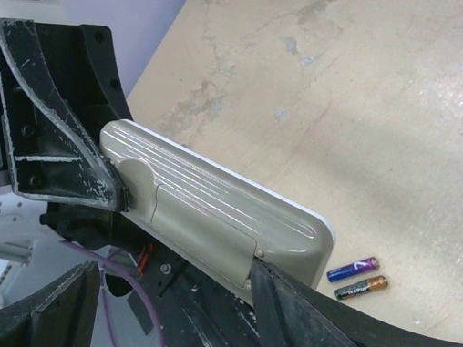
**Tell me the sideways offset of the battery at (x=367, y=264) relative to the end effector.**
I need to move sideways to line up with the battery at (x=367, y=264), and the move is 15.9 cm to the right.

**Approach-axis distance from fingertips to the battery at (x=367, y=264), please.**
The gripper's remaining advance to be level with the battery at (x=367, y=264) is 10.0 cm.

